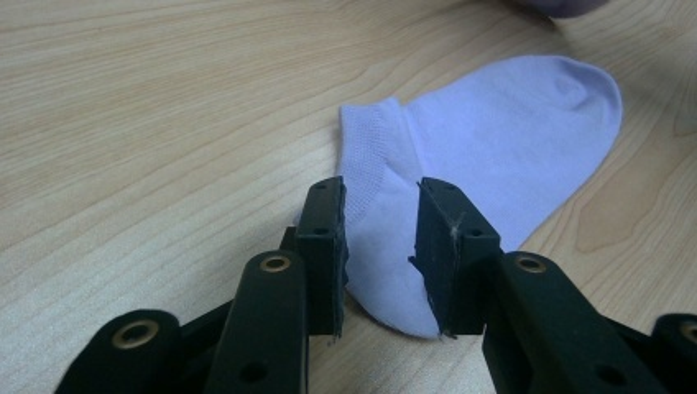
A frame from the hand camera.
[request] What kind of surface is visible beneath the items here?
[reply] A light wood-grain surface
[request] Is the pale lilac sock seen at (508, 140) farther from the camera than the point at (424, 327)?
[reply] Yes.
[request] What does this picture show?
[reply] A robot gripper with dark jaws is positioned over a pale lilac ankle sock lying on a wood-grain surface.
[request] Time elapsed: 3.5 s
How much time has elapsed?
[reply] 3.5 seconds
